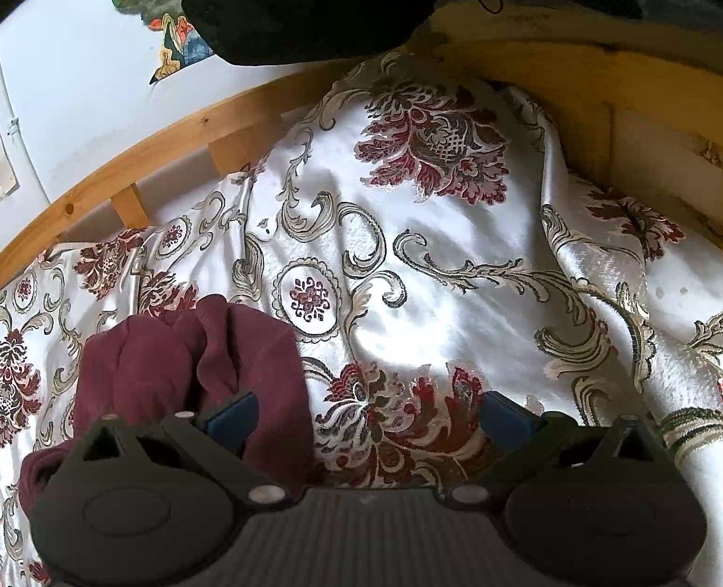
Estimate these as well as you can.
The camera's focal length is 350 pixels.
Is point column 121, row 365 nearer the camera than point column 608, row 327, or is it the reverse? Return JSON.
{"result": "point column 608, row 327"}
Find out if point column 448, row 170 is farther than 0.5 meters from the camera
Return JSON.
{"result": false}
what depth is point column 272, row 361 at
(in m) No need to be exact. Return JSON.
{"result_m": 0.24}
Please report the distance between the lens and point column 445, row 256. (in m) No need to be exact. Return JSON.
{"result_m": 0.26}
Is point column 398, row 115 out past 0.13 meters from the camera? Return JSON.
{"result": true}
